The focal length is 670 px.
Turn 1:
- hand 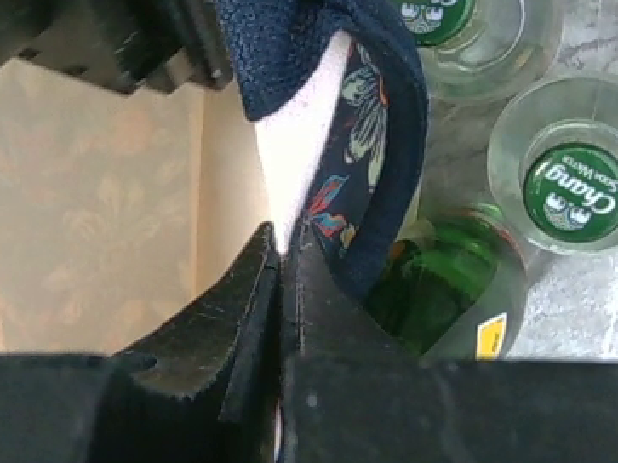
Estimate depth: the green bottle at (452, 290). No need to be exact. 26 centimetres
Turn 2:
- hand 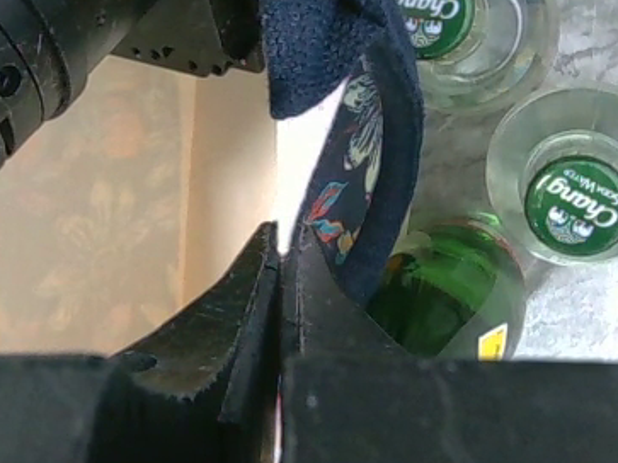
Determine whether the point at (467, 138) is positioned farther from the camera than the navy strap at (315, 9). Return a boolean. true
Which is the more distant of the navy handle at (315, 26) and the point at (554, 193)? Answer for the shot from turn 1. the point at (554, 193)
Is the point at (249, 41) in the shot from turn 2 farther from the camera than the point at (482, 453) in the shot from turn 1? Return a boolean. true
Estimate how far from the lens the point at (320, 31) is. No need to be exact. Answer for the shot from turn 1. 13 centimetres
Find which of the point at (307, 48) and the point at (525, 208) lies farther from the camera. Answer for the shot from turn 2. the point at (525, 208)
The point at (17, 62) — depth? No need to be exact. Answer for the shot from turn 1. 28 centimetres
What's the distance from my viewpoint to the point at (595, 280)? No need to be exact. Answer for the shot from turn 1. 34 centimetres
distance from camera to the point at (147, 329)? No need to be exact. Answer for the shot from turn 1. 40 centimetres
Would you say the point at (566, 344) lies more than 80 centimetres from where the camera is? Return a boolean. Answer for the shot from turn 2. false
